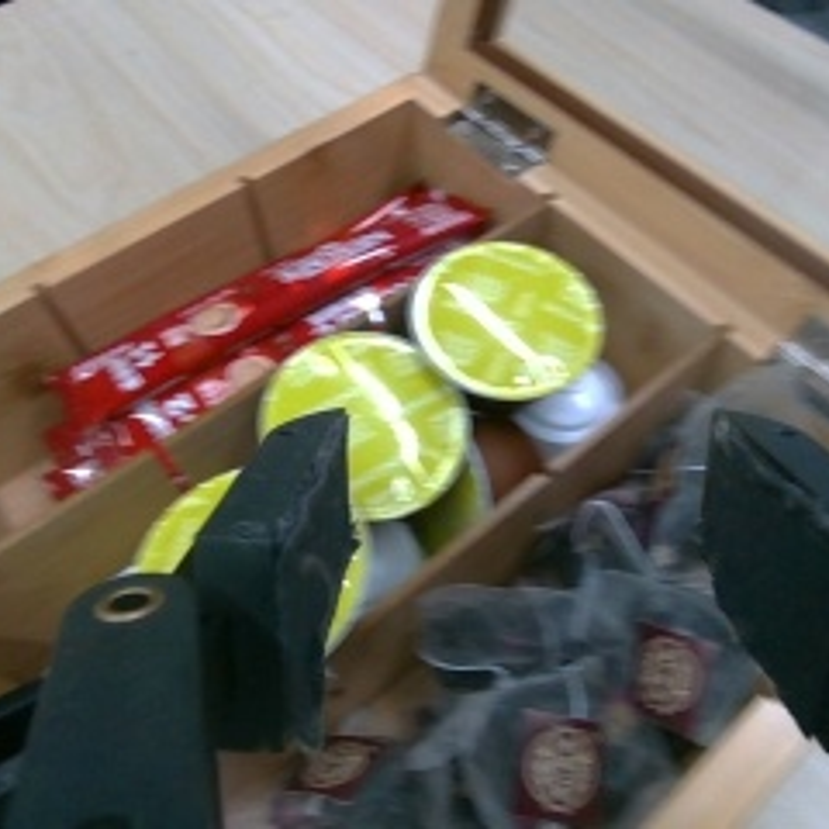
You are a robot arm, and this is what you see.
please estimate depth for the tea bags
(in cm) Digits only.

16.2

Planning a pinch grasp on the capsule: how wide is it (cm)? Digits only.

5.5

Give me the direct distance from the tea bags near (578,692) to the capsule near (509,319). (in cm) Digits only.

9.9

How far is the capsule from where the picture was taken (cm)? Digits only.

20.9

